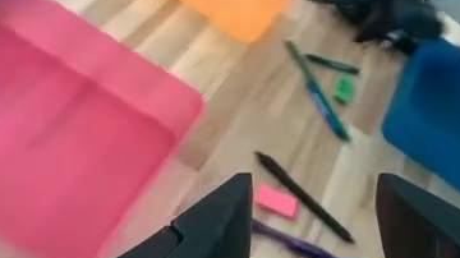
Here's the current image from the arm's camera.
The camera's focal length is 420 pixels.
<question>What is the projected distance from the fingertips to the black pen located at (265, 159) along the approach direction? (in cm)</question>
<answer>32.4 cm from the fingertips.</answer>
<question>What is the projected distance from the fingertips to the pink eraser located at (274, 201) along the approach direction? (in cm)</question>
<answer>28.8 cm from the fingertips.</answer>
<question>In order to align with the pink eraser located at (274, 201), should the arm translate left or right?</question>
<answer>The answer is left.</answer>
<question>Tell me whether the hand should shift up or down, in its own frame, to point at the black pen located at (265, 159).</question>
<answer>Move down.</answer>
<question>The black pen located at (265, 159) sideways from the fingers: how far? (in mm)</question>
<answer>About 32 mm to the left.</answer>
